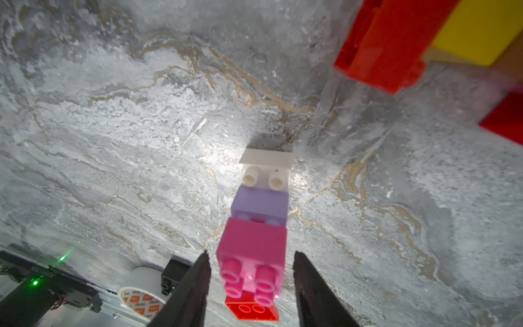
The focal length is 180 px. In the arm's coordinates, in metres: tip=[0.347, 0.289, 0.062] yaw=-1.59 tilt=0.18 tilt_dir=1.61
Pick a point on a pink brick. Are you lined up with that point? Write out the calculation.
Pink brick: at (254, 248)
Where the gripper would land: (255, 264)
Error right in the image ≈ 0.001 m
Error up in the image ≈ 0.018 m
Image right, in the arm's axes = (cos(yaw), sin(yaw)) = (cos(-1.59), sin(-1.59)) = (-0.019, -1.000)
Image up, in the arm's axes = (-sin(yaw), cos(yaw)) = (1.000, -0.019)
Move = error right × image right + error up × image up = 0.001 × (-0.019, -1.000) + 0.018 × (1.000, -0.019) = (0.018, -0.001) m
New position = tip + move = (0.347, 0.289) + (0.018, -0.001) = (0.365, 0.288) m
Length of the move = √(0.018² + (-0.001)²) = 0.018 m
Lined up (within 0.02 m)? 0.018 < 0.02, so yes
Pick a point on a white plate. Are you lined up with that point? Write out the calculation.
White plate: at (266, 170)
Where the gripper would land: (255, 264)
Error right in the image ≈ 0.000 m
Error up in the image ≈ 0.035 m
Image right, in the arm's axes = (cos(yaw), sin(yaw)) = (cos(-1.59), sin(-1.59)) = (-0.019, -1.000)
Image up, in the arm's axes = (-sin(yaw), cos(yaw)) = (1.000, -0.019)
Move = error right × image right + error up × image up = 0.000 × (-0.019, -1.000) + 0.035 × (1.000, -0.019) = (0.035, -0.001) m
New position = tip + move = (0.347, 0.289) + (0.035, -0.001) = (0.382, 0.288) m
Length of the move = √(0.035² + (-0.001)²) = 0.035 m
Lined up (within 0.02 m)? 0.035 ≥ 0.02, so no
